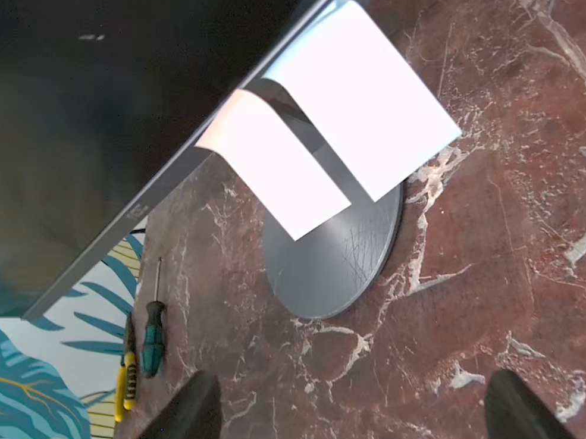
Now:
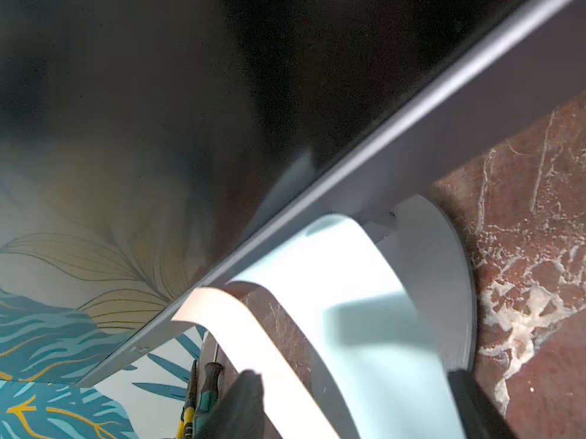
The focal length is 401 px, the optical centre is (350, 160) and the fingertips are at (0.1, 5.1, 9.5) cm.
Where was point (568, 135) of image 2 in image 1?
[461, 41]
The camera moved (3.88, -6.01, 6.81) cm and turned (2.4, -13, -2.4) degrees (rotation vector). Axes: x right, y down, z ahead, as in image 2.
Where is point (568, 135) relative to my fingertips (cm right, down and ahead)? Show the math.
In image 1: (461, 41)
Lens distortion: small, but non-square pixels can throw off triangulation
Depth ≈ 24.4 cm
Right of the camera = (x − centre x) × depth / focal length = (568 − 350) × 24.4 / 401 = 13.3 cm
Down from the camera = (y − centre y) × depth / focal length = (135 − 160) × 24.4 / 401 = -1.5 cm
From the fingertips = (right, down, depth) − fingertips = (13.3, -1.5, 24.4) − (0.1, 5.1, 9.5) = (13.2, -6.6, 14.9) cm
If I closed now, would that point be between the fingertips? no
